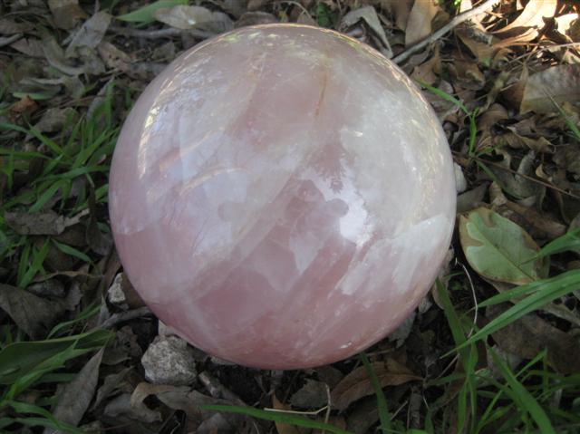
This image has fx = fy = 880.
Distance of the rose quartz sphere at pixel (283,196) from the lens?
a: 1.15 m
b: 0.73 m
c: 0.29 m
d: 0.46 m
d: 0.46 m

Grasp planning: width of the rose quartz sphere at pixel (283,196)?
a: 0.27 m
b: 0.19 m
b: 0.19 m

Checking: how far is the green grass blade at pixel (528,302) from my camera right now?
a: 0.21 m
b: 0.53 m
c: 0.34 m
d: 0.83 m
b: 0.53 m

